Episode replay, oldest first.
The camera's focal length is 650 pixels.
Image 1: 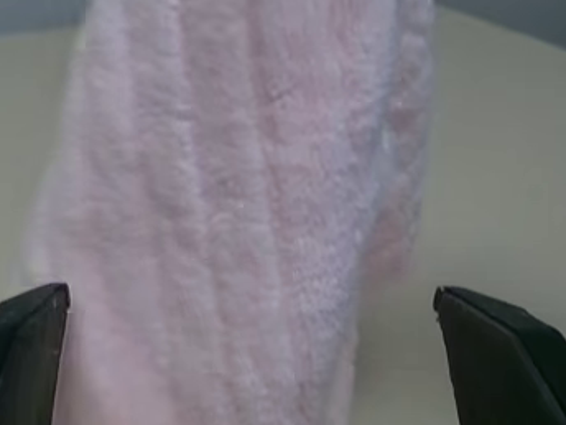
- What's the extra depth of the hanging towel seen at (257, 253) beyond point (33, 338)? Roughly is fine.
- ~5 cm
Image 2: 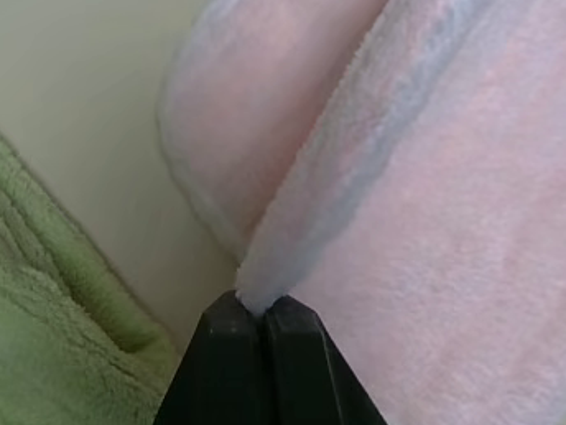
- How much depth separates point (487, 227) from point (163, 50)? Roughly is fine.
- ~4 cm
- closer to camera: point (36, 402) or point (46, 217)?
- point (36, 402)
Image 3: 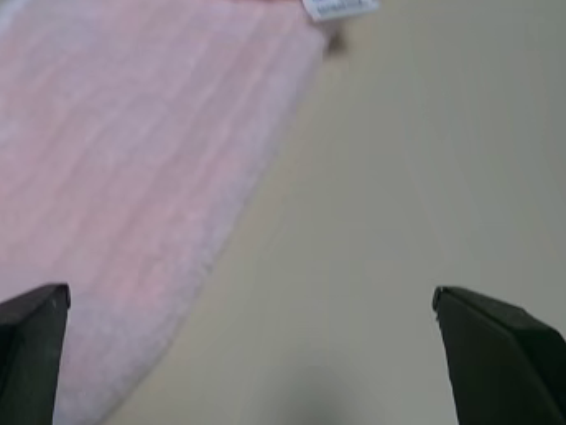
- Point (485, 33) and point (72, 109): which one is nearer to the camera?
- point (72, 109)
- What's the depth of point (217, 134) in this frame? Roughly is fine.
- ~22 cm
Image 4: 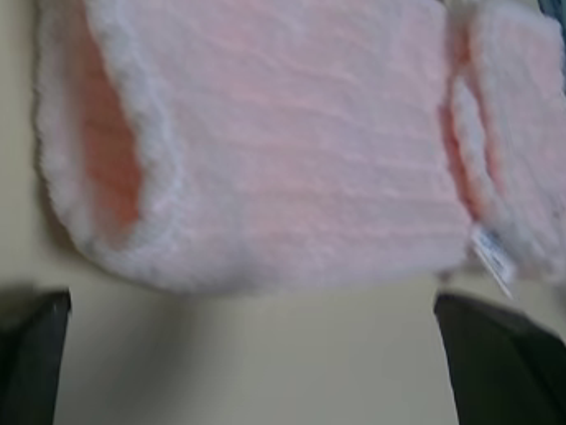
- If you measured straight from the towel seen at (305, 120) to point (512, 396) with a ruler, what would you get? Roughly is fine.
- ~11 cm
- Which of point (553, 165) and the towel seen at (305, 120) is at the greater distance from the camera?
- point (553, 165)
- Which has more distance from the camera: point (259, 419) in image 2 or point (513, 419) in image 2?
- point (513, 419) in image 2
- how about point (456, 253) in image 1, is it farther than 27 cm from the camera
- yep
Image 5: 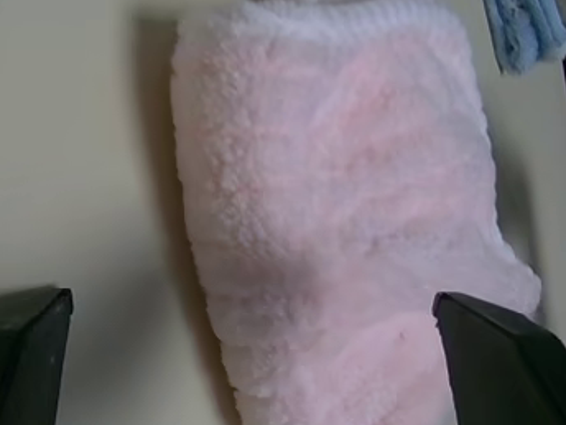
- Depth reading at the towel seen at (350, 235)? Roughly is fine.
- ~17 cm
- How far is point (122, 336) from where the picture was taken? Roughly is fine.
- ~13 cm
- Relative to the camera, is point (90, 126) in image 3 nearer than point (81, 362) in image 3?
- nope
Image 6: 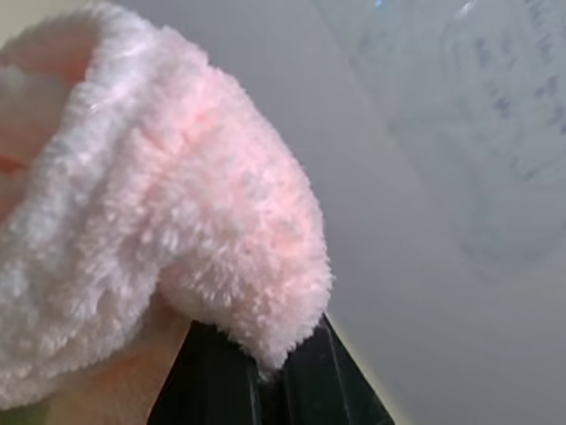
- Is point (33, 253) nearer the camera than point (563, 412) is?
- yep
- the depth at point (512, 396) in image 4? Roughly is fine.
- ~10 cm
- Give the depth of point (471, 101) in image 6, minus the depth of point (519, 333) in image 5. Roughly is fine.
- 118 cm
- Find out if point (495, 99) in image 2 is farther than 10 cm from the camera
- yep
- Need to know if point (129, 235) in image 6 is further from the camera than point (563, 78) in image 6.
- nope
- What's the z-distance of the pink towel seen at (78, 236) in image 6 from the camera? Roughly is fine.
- ~9 cm
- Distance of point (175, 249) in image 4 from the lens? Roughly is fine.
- ~14 cm
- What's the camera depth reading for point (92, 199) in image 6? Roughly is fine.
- ~9 cm
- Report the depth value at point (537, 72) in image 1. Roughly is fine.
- ~82 cm
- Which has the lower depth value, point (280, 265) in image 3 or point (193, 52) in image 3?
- point (280, 265) in image 3
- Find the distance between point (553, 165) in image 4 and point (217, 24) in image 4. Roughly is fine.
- ~22 cm
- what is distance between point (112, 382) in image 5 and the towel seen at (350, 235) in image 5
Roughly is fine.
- ~7 cm
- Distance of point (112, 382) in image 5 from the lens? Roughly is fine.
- ~13 cm
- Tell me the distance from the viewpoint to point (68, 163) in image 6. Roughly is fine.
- ~9 cm
